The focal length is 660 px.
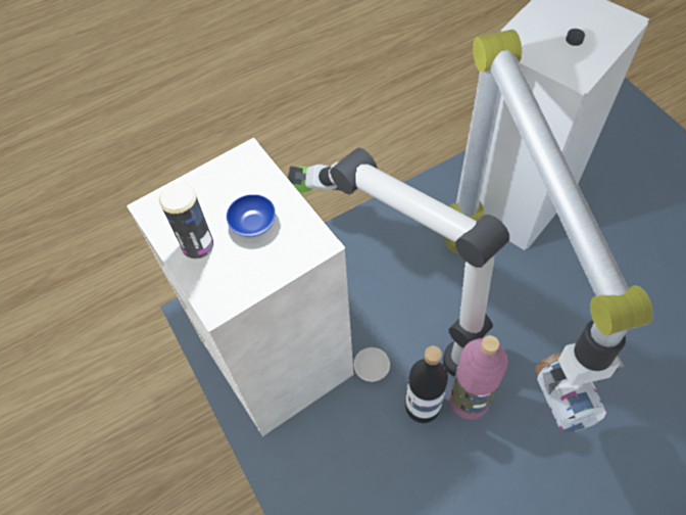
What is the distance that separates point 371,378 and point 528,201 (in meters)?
0.537

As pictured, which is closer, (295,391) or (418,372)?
(418,372)

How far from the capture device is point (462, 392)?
133.5 centimetres

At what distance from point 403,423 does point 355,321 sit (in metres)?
0.267

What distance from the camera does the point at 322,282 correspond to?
107.2 cm

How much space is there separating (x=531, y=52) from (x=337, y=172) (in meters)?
0.434

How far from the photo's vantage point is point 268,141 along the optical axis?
9.515 ft

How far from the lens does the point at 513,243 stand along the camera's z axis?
1.663m

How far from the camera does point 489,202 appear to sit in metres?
1.611

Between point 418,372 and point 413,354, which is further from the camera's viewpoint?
point 413,354

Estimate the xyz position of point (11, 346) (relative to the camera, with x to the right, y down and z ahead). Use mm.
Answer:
(-1218, 329, 2445)

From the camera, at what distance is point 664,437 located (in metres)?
1.404

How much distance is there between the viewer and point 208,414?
7.497 ft

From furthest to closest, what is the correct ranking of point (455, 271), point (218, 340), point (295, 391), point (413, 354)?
point (455, 271), point (413, 354), point (295, 391), point (218, 340)

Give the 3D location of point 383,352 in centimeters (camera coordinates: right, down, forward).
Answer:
(9.2, 21.6, 151.2)

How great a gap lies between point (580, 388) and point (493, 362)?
0.156 metres

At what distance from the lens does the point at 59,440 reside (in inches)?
88.92
